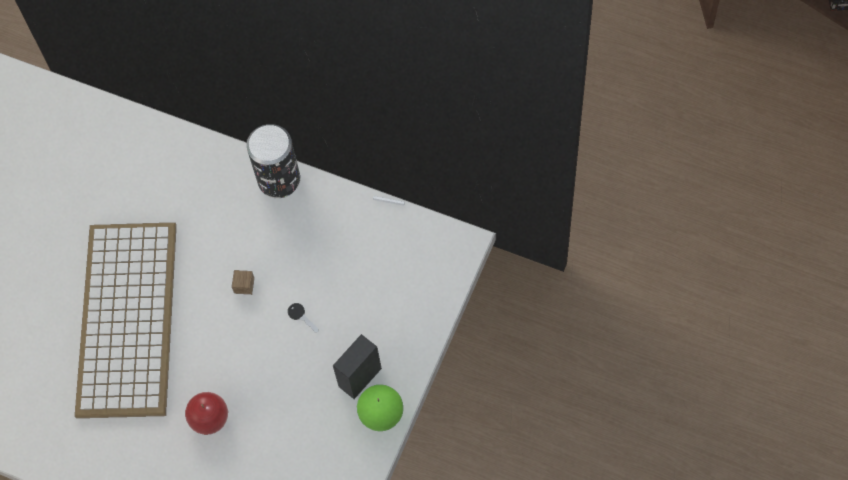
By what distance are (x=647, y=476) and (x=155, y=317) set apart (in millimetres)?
1228

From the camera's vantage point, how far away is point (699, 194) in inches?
133.78

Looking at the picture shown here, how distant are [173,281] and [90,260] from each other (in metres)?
0.129

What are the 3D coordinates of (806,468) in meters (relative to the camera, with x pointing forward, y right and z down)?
(3.144, 0.755, 0.451)

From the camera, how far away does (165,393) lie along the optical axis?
2279mm

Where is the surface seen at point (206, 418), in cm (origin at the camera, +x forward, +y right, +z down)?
(222.0, -30.3, 24.9)

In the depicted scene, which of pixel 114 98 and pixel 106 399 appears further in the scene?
pixel 114 98

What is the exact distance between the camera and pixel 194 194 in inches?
95.35

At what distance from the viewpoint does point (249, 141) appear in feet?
7.601

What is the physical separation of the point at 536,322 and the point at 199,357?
1129 mm

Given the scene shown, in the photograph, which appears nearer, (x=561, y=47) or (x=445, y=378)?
(x=561, y=47)

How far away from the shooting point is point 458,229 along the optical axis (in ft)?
7.805

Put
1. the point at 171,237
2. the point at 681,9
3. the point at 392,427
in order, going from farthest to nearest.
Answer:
the point at 681,9
the point at 171,237
the point at 392,427

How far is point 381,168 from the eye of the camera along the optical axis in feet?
10.653

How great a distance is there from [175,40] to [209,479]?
1.146 metres

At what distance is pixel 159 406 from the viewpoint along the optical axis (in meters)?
2.270

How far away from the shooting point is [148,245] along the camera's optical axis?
7.780 ft

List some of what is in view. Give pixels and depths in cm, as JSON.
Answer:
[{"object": "block", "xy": [243, 282], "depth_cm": 232.9}, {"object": "box", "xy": [357, 366], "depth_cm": 219.8}]
